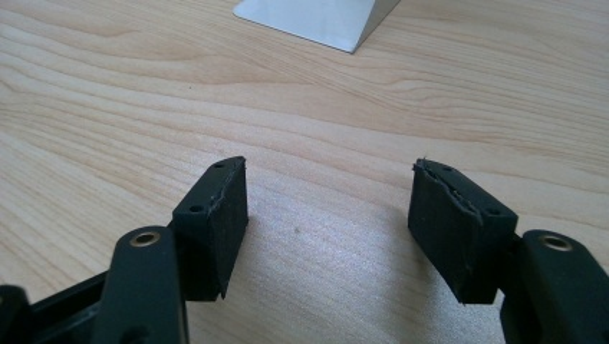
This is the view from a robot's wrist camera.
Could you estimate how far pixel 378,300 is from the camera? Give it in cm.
9.1 cm
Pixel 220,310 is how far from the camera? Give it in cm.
8.9 cm
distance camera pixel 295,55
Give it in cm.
16.4 cm
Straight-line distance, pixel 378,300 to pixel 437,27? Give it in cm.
16.2 cm
